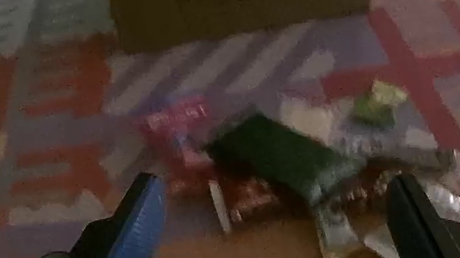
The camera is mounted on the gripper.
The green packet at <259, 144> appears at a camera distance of 26.5 cm.
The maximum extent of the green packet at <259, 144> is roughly 8.3 cm.
